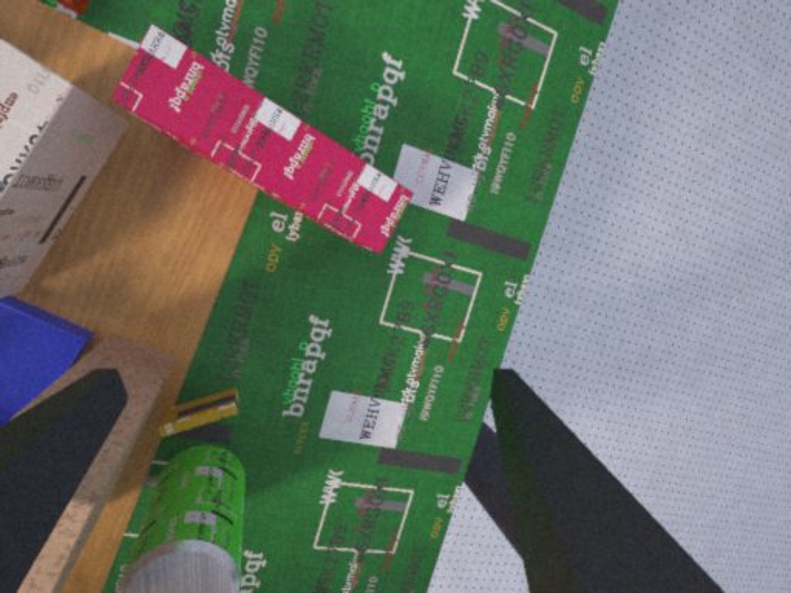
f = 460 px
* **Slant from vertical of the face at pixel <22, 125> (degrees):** 90
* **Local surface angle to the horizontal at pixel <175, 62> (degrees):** 0
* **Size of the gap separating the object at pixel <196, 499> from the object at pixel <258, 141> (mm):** 198
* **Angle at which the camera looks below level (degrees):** 71
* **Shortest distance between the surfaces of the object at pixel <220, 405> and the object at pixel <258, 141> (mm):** 149
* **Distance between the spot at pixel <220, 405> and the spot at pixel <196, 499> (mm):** 67
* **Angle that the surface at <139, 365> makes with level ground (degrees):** 90
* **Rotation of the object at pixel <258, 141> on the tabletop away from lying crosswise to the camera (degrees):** 30
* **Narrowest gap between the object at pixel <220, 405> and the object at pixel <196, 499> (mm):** 28
